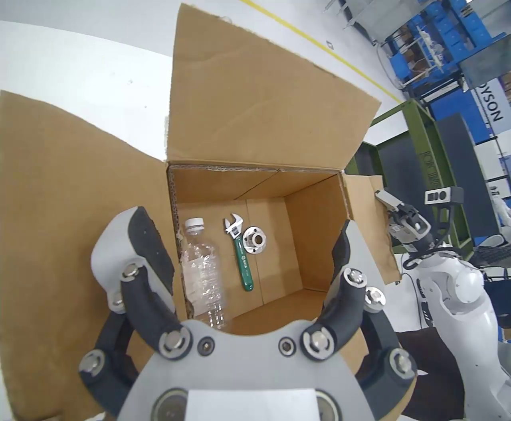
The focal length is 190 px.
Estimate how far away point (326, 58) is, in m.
2.17
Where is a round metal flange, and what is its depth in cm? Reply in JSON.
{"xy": [254, 239], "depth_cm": 38.3}
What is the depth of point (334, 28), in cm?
257.3
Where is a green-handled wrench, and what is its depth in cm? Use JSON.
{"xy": [241, 256], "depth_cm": 37.1}
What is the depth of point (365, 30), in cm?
326.0
